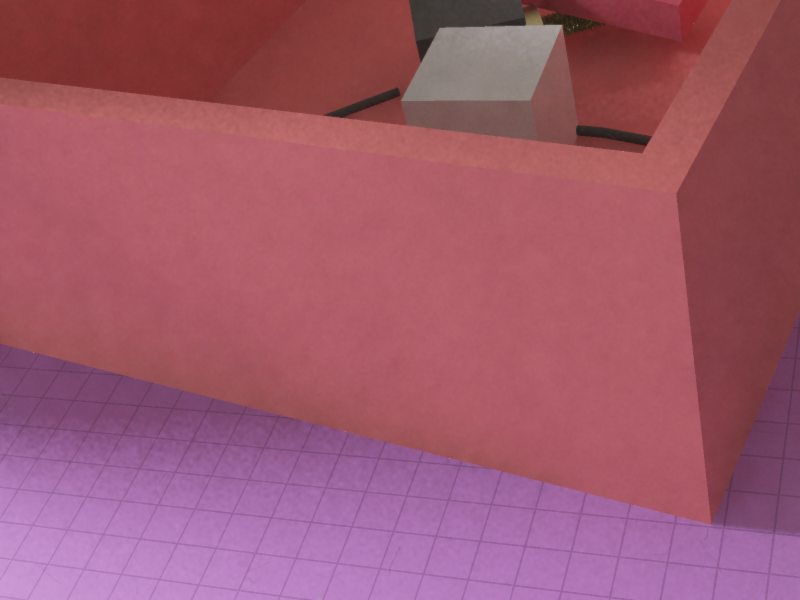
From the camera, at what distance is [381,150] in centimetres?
33.2

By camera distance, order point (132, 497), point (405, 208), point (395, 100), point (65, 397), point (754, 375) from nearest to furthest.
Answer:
point (405, 208)
point (754, 375)
point (132, 497)
point (65, 397)
point (395, 100)

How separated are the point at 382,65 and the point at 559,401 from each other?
0.268 m

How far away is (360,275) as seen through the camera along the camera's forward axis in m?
0.369

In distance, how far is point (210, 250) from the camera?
0.395 meters

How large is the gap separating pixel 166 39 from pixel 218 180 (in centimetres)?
21.9

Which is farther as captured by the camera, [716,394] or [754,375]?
[754,375]

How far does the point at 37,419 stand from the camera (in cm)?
46.8

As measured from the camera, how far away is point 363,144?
1.100 feet

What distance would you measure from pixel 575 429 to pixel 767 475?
59mm

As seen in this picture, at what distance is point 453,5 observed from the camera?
1.761ft

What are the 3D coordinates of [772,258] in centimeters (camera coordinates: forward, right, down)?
(38.1, 10.8, -1.2)

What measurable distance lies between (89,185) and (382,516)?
136 millimetres

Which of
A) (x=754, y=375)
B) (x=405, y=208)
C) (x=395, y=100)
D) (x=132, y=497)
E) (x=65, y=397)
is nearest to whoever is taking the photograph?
(x=405, y=208)

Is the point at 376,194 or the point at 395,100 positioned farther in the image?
the point at 395,100

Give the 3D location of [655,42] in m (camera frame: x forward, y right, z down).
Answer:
(0.555, 0.108, -0.109)

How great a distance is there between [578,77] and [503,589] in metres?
0.254

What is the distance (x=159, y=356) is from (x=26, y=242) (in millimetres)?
59

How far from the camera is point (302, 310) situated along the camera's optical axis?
39.4 cm

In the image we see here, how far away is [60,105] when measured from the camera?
0.386 meters

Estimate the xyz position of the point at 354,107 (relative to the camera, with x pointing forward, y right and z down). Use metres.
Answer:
(0.563, -0.020, -0.083)

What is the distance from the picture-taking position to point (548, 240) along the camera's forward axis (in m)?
0.323
